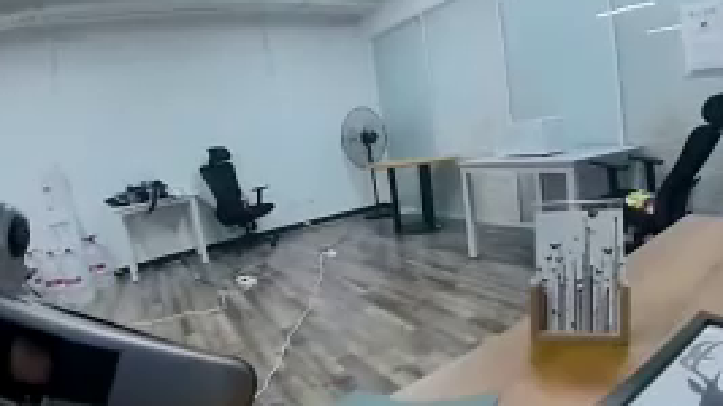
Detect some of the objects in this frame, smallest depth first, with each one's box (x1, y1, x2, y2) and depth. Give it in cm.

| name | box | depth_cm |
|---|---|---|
| white desk | [458, 143, 639, 257] | 237.3 |
| black office chair | [200, 146, 273, 235] | 440.9 |
| standing fan | [341, 106, 387, 219] | 530.7 |

